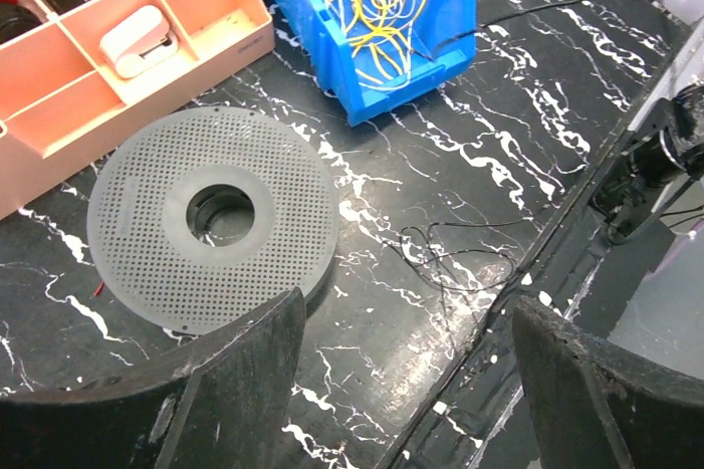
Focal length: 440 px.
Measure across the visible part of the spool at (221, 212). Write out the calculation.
Physical size: about 19.7 cm
Endpoints: (92, 256), (330, 175)
Apparent size = sqrt((330 - 92)^2 + (256 - 175)^2) = 251 px
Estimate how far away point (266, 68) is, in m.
0.470
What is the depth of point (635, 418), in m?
0.065
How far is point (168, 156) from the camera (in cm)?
36.3
